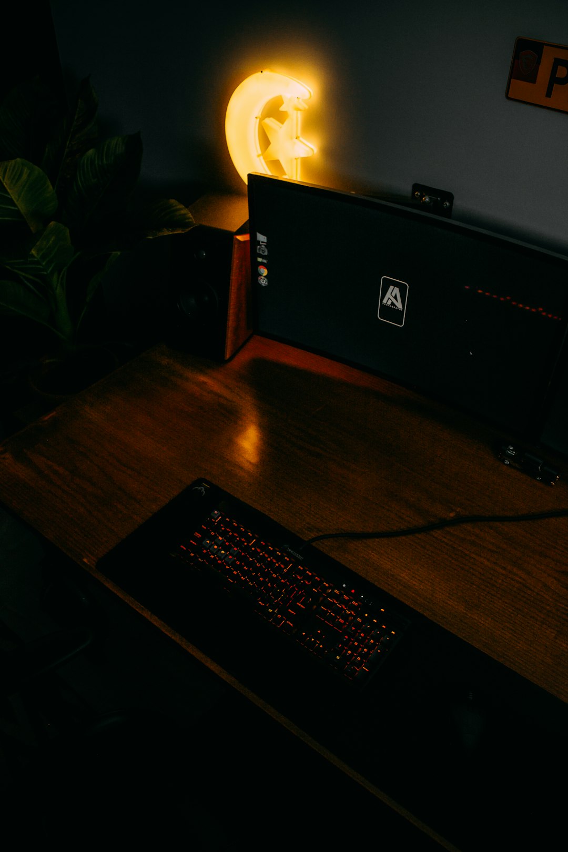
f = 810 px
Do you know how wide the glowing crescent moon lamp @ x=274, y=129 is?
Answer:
18 cm
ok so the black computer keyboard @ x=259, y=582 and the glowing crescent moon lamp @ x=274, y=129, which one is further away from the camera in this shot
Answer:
The glowing crescent moon lamp
